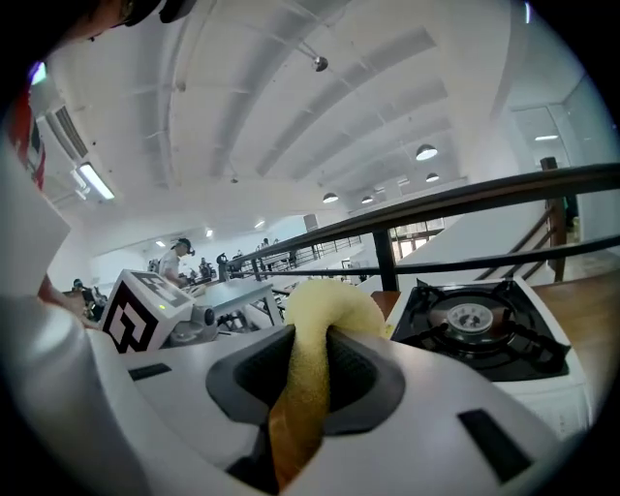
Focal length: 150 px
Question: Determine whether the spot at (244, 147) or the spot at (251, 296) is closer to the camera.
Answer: The spot at (251, 296).

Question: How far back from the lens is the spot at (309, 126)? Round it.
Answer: About 10 feet.

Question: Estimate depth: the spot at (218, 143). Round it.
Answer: About 9 feet.

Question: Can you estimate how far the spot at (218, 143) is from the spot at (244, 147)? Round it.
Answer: About 2 feet.

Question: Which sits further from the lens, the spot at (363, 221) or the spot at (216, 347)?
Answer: The spot at (363, 221).

